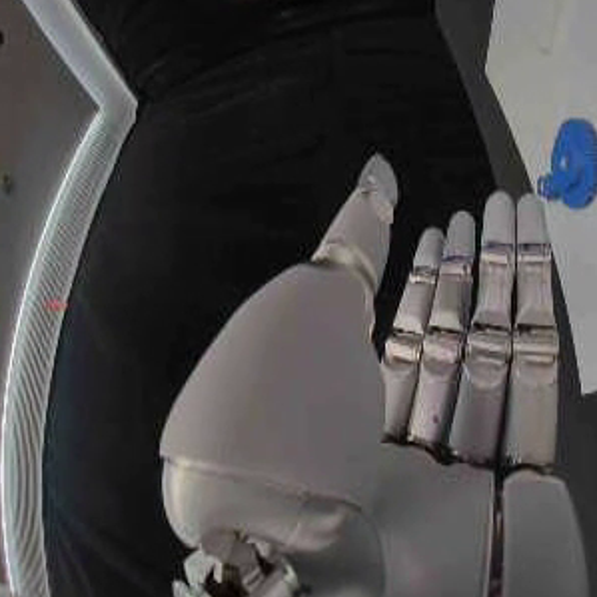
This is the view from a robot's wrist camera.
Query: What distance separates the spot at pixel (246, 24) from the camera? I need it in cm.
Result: Roughly 102.2cm.
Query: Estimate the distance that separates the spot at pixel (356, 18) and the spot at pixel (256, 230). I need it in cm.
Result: Roughly 76.9cm.
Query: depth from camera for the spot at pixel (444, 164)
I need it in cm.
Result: Roughly 57.4cm.
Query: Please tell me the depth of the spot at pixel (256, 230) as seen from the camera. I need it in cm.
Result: Roughly 78.5cm.
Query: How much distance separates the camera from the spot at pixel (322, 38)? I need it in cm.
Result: Roughly 87.4cm.
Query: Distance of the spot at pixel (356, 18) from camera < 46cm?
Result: No.
